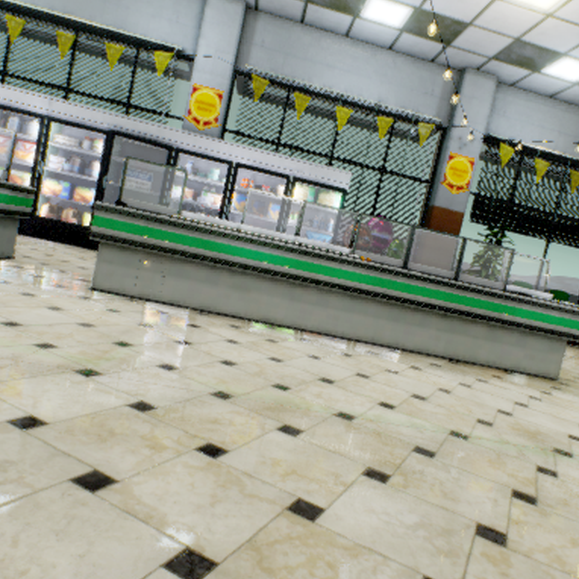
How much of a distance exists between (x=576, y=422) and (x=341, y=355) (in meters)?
1.79

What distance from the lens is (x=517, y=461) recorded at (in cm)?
229

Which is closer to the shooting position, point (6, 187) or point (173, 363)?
point (173, 363)

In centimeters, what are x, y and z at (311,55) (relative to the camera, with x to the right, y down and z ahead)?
(46, -456, 948)

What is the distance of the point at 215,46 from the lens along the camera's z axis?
9.10 metres

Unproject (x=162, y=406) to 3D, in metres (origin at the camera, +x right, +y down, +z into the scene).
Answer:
(-0.53, 0.50, 2.09)

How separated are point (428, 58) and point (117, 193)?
653 centimetres

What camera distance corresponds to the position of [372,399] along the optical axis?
285 centimetres

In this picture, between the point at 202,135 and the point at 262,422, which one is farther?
the point at 202,135

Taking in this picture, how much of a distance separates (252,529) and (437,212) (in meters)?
9.23

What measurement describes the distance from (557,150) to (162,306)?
9371 millimetres

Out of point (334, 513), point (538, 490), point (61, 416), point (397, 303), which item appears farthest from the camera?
point (397, 303)

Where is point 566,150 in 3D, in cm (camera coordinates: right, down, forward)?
(595, -297, 1005)

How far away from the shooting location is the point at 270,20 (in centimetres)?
936

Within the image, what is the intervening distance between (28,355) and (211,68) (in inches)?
317

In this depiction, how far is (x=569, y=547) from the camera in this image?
1555 mm

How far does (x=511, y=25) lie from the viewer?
7599mm

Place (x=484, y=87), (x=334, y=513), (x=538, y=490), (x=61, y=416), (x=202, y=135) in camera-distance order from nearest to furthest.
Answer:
1. (x=334, y=513)
2. (x=61, y=416)
3. (x=538, y=490)
4. (x=202, y=135)
5. (x=484, y=87)

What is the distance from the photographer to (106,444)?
1.66 metres

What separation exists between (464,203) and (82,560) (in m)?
9.85

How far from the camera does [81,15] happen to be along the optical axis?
9.13 meters

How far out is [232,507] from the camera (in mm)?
1428

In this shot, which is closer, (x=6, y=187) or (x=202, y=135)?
(x=6, y=187)
